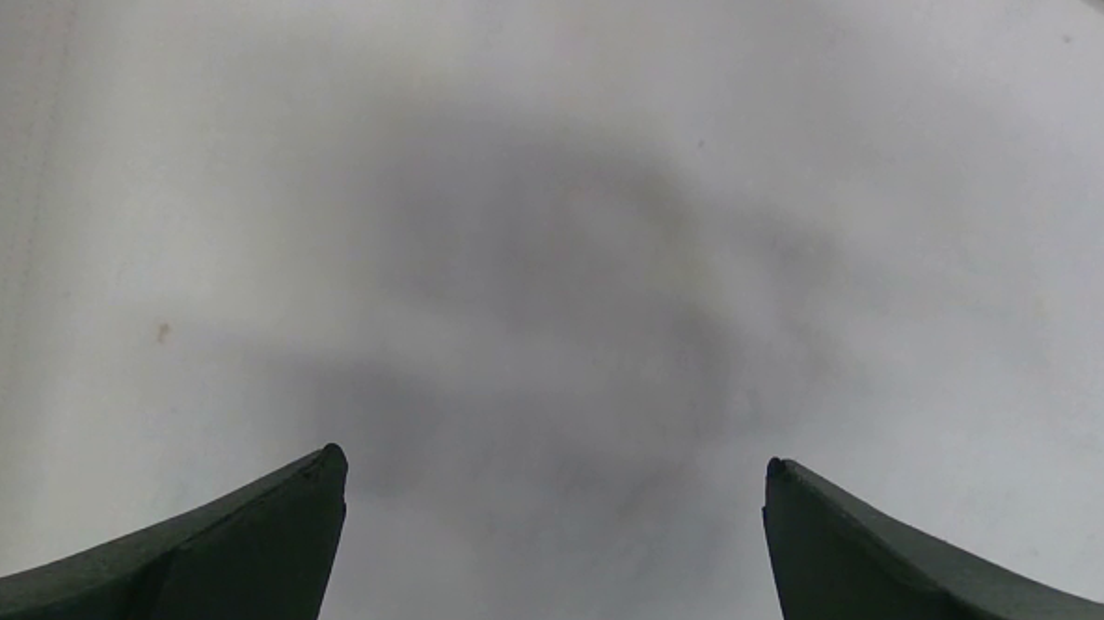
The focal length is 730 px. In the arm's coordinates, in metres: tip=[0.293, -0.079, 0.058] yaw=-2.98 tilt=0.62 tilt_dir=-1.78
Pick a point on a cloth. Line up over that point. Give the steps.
Cloth: at (585, 213)
Where the gripper would land: (517, 400)
Error right in the picture ≈ 0.018 m
Error up in the picture ≈ 0.048 m
Picture right, in the arm's axes = (cos(yaw), sin(yaw)) = (cos(-2.98), sin(-2.98)) = (-0.987, -0.161)
Picture up, in the arm's axes = (-sin(yaw), cos(yaw)) = (0.161, -0.987)
Move = error right · picture right + error up · picture up = 0.018 · (-0.987, -0.161) + 0.048 · (0.161, -0.987) = (-0.010, -0.050) m
Target = tip + move = (0.293, -0.079) + (-0.010, -0.050) = (0.283, -0.129) m
Distance to move = √((-0.010)² + (-0.050)²) = 0.051 m
Lined up already (within 0.02 m)? 0.051 ≥ 0.02, so no
